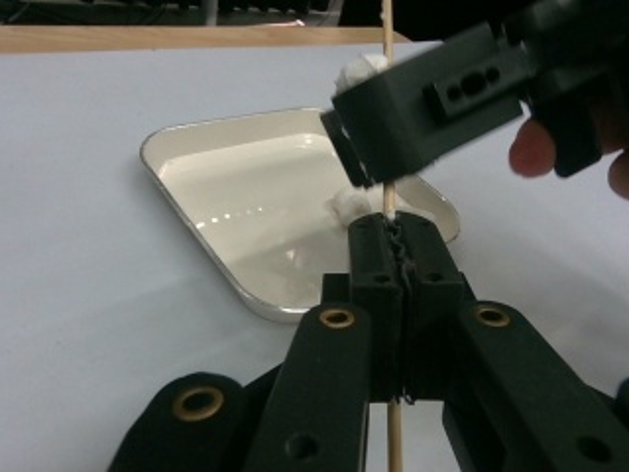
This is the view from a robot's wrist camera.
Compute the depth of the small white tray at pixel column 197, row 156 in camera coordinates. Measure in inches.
10.7 inches
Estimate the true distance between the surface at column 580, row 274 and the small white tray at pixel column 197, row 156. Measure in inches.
10.3 inches
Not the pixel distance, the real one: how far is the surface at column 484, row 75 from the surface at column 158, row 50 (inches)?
13.7 inches
